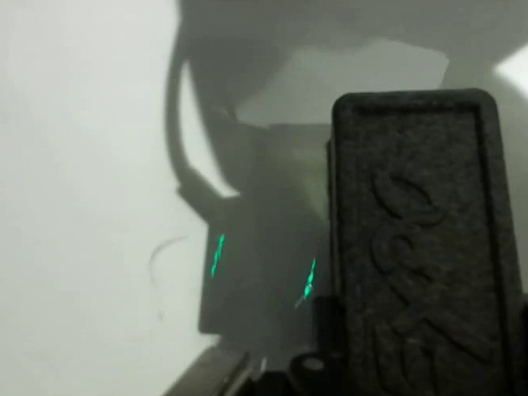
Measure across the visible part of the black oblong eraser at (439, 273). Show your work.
Physical span ≈ 4.8 cm
Edge pixels: (334, 286), (518, 265)
Span in the image = √((518 - 334)² + (286 - 265)²) = 185 px
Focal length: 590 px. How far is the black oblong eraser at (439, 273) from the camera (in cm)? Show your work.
Distance = focal length · physical span / span in the image = 590 · 4.8 / 185 = 15.3 cm
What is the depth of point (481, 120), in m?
0.17
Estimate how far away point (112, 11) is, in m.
0.26
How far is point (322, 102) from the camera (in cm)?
24.0
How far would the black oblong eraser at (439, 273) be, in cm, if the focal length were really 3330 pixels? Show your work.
Distance = focal length · physical span / span in the image = 3330 · 4.8 / 185 = 86.4 cm
